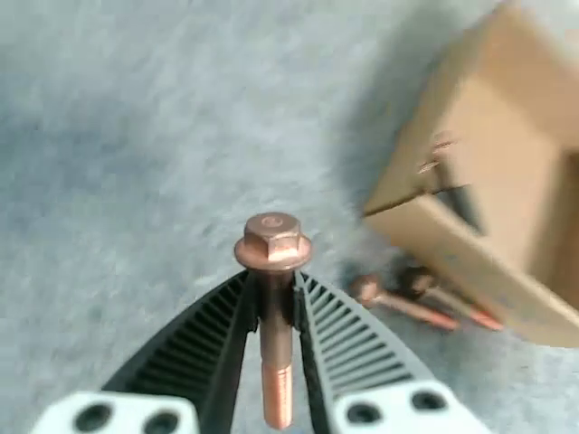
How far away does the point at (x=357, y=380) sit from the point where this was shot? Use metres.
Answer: 0.082 metres.
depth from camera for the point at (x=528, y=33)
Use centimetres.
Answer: 25.5 centimetres.
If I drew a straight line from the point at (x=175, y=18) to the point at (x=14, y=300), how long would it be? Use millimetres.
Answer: 166 millimetres.
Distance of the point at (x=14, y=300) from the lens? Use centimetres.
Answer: 17.5 centimetres.
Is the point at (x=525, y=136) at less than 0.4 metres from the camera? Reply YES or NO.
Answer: YES.
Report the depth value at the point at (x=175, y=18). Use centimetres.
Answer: 23.0 centimetres.
